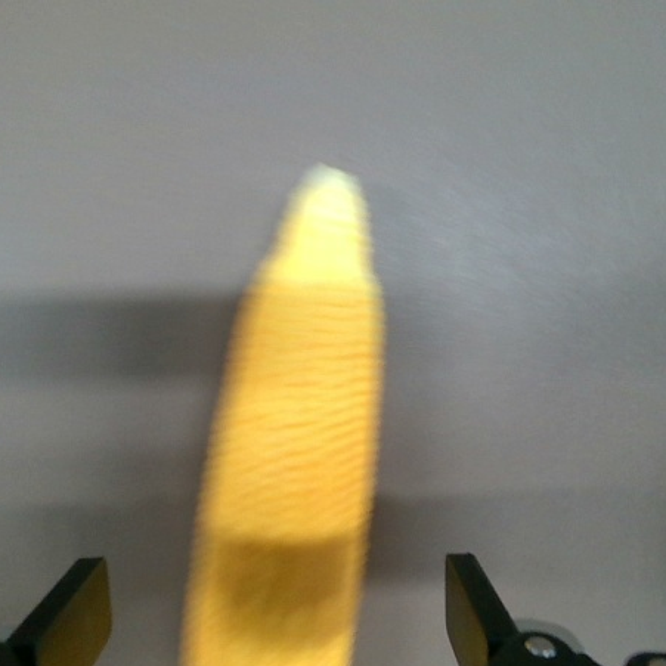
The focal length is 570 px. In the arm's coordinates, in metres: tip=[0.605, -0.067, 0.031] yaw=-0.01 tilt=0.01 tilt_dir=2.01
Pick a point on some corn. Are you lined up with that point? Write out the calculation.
Corn: pixel (291, 412)
Where the gripper would land: (279, 557)
Gap right in the picture ≈ 0.005 m
Gap up in the picture ≈ 0.043 m
Picture right, in the arm's axes = (cos(yaw), sin(yaw)) = (cos(-0.01), sin(-0.01)) = (1.000, -0.010)
Picture up, in the arm's axes = (-sin(yaw), cos(yaw)) = (0.010, 1.000)
Move = gap right · picture right + gap up · picture up = 0.005 · (1.000, -0.010) + 0.043 · (0.010, 1.000) = (0.005, 0.043) m
New position = tip + move = (0.605, -0.067) + (0.005, 0.043) = (0.610, -0.024) m
Distance to move = √(0.005² + 0.043²) = 0.043 m
Lined up (within 0.02 m)? 0.043 ≥ 0.02, so no
